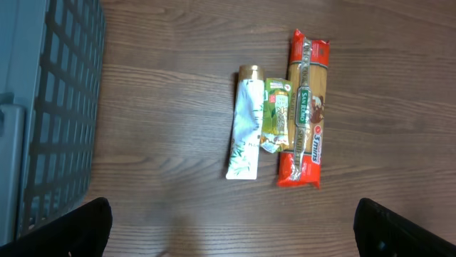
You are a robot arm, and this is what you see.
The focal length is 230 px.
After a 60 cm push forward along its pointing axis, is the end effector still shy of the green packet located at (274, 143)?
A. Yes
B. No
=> B.
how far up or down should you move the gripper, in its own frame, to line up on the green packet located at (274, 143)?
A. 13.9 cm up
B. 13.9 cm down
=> B.
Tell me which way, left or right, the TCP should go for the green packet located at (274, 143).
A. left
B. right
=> B.
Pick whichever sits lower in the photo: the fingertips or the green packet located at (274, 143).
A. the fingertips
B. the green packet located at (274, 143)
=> A.
